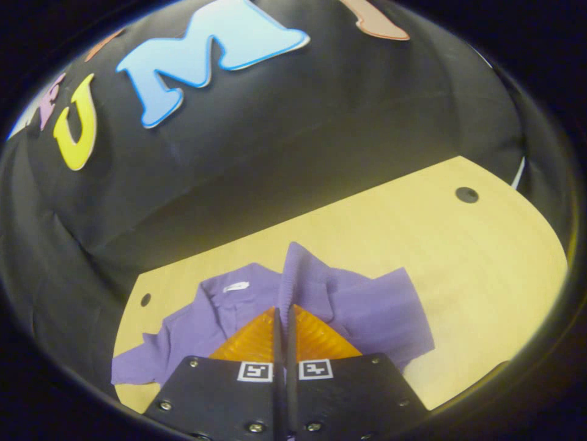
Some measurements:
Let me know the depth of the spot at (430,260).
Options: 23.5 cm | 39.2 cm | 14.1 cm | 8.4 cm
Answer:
23.5 cm
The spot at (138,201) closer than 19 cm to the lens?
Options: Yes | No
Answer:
No
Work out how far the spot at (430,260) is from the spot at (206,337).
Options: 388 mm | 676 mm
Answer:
388 mm
